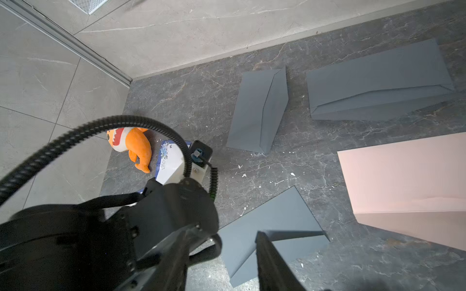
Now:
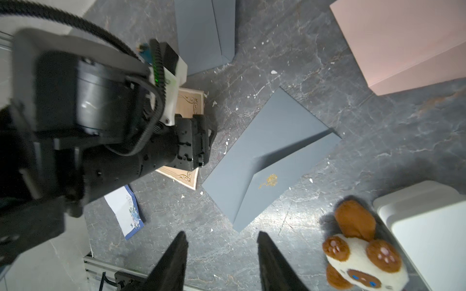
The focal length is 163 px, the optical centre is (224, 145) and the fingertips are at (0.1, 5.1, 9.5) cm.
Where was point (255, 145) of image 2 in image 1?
[266, 219]
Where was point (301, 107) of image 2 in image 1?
[306, 206]
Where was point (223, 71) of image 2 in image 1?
[257, 157]
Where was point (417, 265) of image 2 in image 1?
out of view
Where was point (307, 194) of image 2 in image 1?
[296, 275]
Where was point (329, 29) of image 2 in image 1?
[334, 165]
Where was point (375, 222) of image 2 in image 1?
out of view
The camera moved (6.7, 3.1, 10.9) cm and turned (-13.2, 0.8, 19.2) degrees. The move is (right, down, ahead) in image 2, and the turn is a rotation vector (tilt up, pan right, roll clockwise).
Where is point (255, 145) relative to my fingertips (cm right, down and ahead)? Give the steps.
In image 1: (266, 219)
Lens distortion: small, but non-square pixels can throw off triangulation
Depth by eye ≈ 27.2 cm
Right of the camera = (x - centre x) × depth / focal length = (255 - 224) × 27.2 / 163 = 5.2 cm
Down from the camera = (y - centre y) × depth / focal length = (145 - 145) × 27.2 / 163 = 0.0 cm
Offset = (right, down, depth) - fingertips = (5.2, 0.0, 27.2) - (0.1, 5.1, 9.5) = (5.1, -5.1, 17.7) cm
If I closed now, would that point be between the fingertips? no
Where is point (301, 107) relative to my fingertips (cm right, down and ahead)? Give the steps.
In image 1: (306, 206)
Lens distortion: small, but non-square pixels can throw off triangulation
Depth by eye ≈ 23.6 cm
Right of the camera ≈ 11.1 cm
Down from the camera ≈ -5.3 cm
Offset = (right, down, depth) - fingertips = (11.1, -5.3, 23.6) - (0.1, 5.1, 9.5) = (11.0, -10.4, 14.1) cm
If I closed now, would that point be between the fingertips? no
